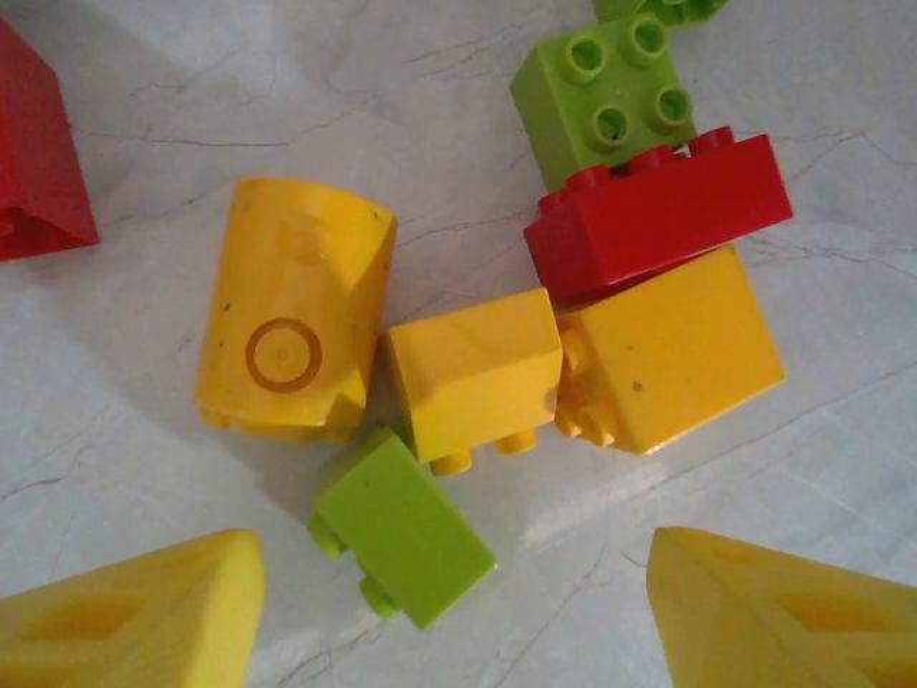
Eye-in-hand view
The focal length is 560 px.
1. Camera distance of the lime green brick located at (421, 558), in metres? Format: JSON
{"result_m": 0.102}
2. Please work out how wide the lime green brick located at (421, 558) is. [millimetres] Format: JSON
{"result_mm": 19}
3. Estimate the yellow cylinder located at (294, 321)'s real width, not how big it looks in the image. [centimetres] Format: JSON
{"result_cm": 3.1}
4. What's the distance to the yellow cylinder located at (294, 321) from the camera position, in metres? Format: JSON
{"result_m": 0.100}
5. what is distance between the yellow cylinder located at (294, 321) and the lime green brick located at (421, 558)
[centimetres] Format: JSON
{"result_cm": 4.8}
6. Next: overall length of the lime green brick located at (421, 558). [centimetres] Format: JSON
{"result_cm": 3.1}
